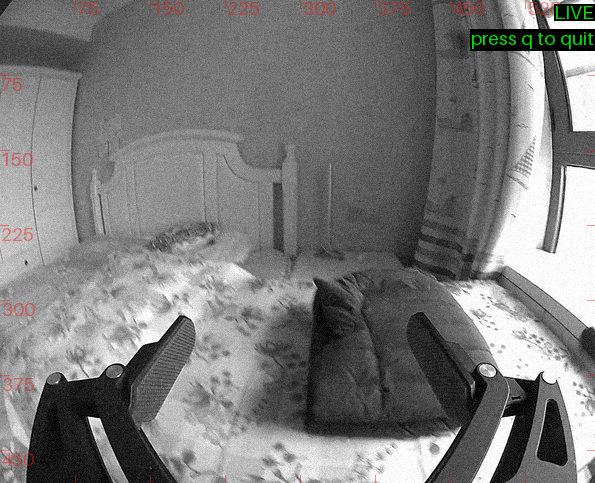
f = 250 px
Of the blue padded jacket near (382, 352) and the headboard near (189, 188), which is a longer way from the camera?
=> The headboard
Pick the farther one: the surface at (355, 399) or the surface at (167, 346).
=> The surface at (355, 399)
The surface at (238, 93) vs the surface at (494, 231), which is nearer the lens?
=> The surface at (494, 231)
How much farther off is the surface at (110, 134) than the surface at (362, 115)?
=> About 0.184 meters
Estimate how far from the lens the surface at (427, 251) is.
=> About 1.004 meters
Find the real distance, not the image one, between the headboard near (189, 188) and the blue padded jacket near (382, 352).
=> About 1.360 meters
